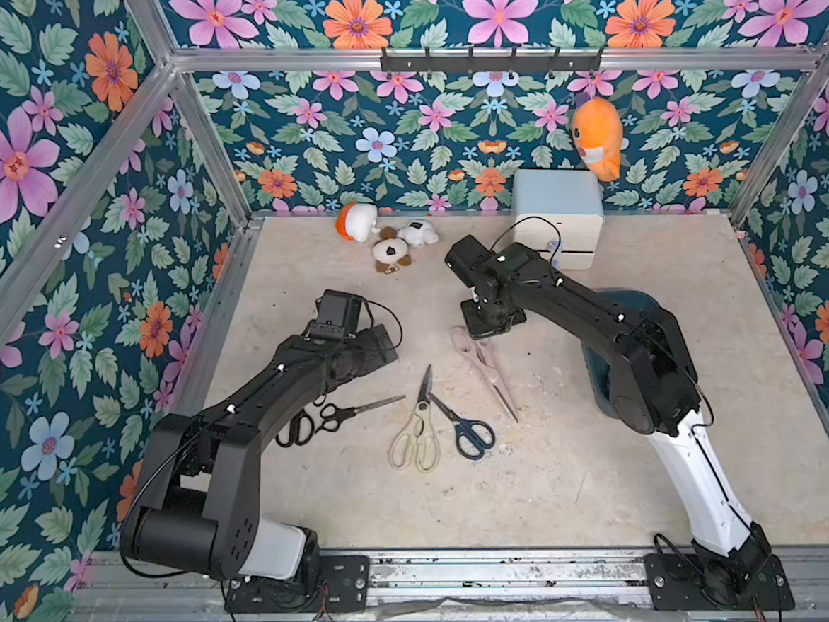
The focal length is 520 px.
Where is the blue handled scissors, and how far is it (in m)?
(472, 437), 0.893 m
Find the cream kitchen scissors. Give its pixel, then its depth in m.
(418, 446), 0.878 m
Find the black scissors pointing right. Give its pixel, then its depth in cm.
(330, 415), 91.4 cm
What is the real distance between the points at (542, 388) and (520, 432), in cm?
9.6
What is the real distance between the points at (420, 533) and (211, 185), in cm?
84.2
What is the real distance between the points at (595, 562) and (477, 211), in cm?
76.9
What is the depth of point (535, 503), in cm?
82.8
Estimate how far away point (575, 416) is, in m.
0.919
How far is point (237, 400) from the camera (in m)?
0.519
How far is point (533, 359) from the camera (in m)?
0.993
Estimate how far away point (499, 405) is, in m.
0.914
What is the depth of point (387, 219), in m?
1.223
